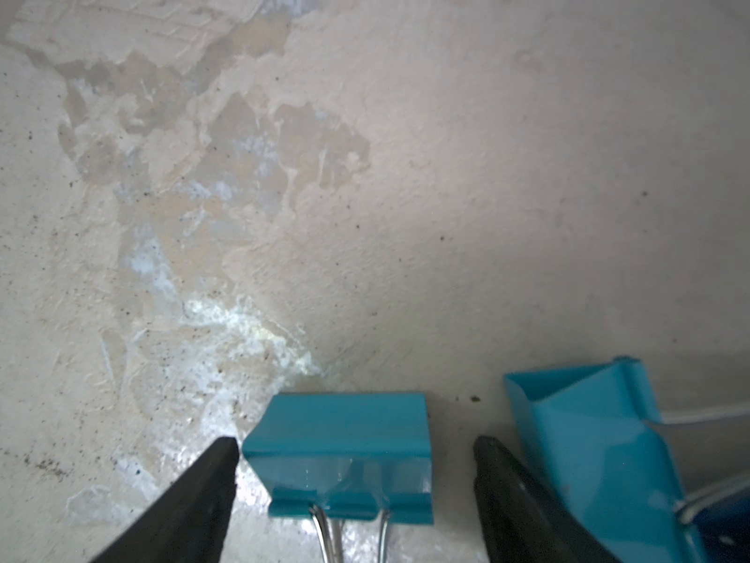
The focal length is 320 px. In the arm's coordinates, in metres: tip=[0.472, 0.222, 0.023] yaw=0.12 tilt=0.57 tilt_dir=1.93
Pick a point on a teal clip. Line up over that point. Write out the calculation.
Teal clip: pixel (342, 428)
Where the gripper would land: (356, 459)
Error right in the picture ≈ -0.003 m
Error up in the picture ≈ 0.011 m
Picture right, in the arm's axes = (cos(yaw), sin(yaw)) = (cos(0.12), sin(0.12)) = (0.993, 0.120)
Picture up, in the arm's axes = (-sin(yaw), cos(yaw)) = (-0.120, 0.993)
Move = error right · picture right + error up · picture up = -0.003 · (0.993, 0.120) + 0.011 · (-0.120, 0.993) = (-0.004, 0.011) m
New position = tip + move = (0.472, 0.222) + (-0.004, 0.011) = (0.468, 0.233) m
Length of the move = √((-0.004)² + 0.011²) = 0.012 m
Lined up before the move (within 0.02 m)? 0.012 < 0.02, so yes
